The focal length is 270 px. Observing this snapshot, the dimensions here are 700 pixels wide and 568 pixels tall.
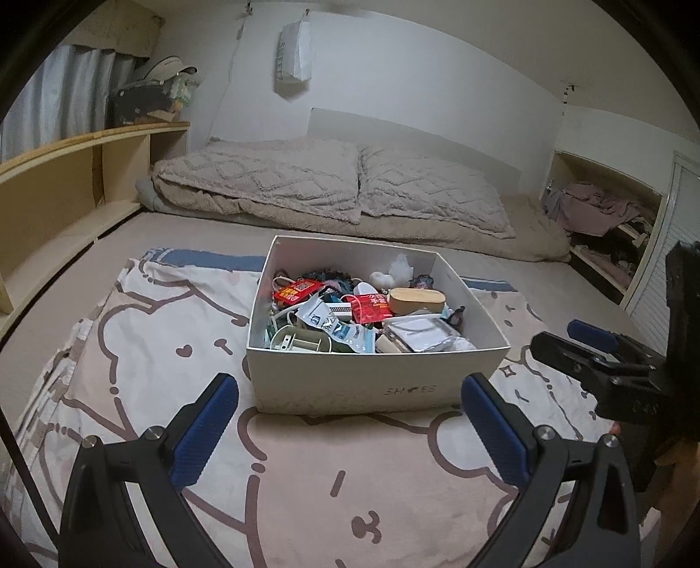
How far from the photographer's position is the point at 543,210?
3.811ft

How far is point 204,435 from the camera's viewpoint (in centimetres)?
7.4

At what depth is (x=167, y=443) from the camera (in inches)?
2.37

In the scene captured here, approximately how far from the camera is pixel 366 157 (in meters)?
0.933

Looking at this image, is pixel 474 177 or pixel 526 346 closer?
pixel 526 346

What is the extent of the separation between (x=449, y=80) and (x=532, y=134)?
593 mm

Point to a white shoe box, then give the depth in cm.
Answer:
(341, 378), 26.4 cm

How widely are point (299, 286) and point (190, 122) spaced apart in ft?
3.635

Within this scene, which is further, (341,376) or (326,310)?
(326,310)

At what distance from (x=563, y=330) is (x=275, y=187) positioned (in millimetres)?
956

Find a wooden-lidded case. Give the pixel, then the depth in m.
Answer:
(416, 299), 0.382 m

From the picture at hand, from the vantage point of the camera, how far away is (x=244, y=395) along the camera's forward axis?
302 millimetres

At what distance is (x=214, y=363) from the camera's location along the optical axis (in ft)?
1.087

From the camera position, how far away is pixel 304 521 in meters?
0.187

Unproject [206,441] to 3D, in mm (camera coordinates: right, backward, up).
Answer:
(-49, -76, -50)

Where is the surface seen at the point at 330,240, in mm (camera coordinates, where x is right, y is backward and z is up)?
(-30, -453, 102)

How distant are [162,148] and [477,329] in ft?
4.514

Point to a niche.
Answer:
(600, 210)

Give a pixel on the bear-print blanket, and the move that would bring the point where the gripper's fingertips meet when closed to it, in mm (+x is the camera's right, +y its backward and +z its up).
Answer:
(145, 350), offset (-287, -167, -37)

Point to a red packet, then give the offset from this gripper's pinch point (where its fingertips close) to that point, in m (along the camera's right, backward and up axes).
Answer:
(372, 308), offset (0.037, -0.267, 0.022)

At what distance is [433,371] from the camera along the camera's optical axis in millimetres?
280

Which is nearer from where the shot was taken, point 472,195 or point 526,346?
point 526,346
